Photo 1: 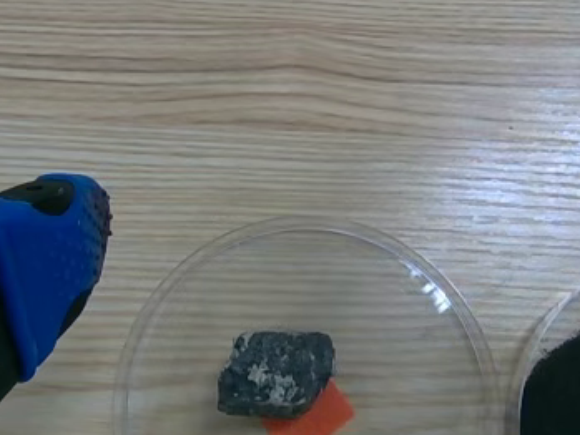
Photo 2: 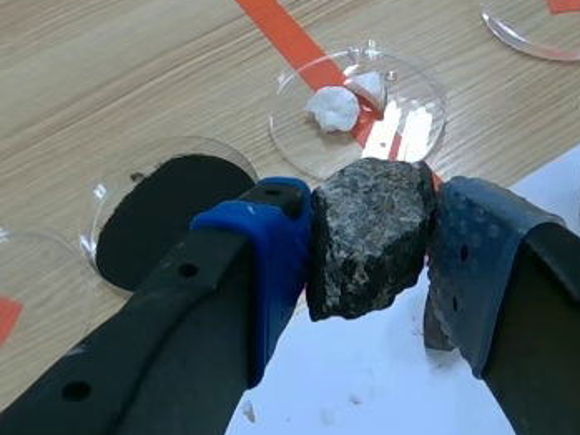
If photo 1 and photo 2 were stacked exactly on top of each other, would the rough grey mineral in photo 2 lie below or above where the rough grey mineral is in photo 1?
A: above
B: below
A
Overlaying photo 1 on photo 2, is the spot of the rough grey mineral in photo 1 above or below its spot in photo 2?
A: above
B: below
B
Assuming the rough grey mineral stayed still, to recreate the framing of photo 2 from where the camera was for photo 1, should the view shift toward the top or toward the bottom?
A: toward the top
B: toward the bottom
B
